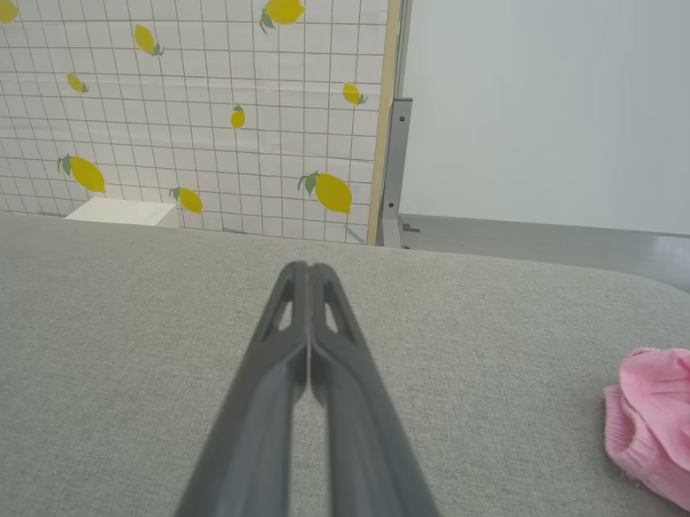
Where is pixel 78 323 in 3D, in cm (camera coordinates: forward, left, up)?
(31.7, 20.3, -5.0)

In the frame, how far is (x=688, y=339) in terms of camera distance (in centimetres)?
37.3

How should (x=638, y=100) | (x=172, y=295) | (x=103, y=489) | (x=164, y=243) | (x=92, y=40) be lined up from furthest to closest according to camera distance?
(x=638, y=100) → (x=92, y=40) → (x=164, y=243) → (x=172, y=295) → (x=103, y=489)

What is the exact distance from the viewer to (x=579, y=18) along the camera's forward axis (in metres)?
0.86

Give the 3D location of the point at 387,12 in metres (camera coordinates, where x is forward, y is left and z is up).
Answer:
(0.750, -0.075, 0.429)

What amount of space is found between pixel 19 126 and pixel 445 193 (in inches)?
40.07

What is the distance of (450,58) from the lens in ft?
2.98

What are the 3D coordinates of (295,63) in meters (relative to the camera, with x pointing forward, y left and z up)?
(0.802, 0.090, 0.369)

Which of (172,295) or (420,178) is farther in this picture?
(420,178)

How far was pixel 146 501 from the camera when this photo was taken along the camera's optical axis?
0.715 ft

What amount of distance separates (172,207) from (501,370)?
862 millimetres

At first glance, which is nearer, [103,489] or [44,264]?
[103,489]

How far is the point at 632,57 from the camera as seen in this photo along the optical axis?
0.89 m

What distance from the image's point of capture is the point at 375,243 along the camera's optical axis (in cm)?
99.8

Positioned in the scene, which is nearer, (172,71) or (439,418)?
(439,418)

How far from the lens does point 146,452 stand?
0.24 meters

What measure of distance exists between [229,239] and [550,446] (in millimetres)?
328

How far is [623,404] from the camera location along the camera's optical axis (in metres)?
0.27

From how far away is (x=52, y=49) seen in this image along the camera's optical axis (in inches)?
32.14

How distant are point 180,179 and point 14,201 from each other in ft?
1.60

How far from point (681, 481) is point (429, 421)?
0.12 m

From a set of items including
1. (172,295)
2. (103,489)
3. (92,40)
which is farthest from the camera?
(92,40)

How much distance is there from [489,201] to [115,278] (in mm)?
906
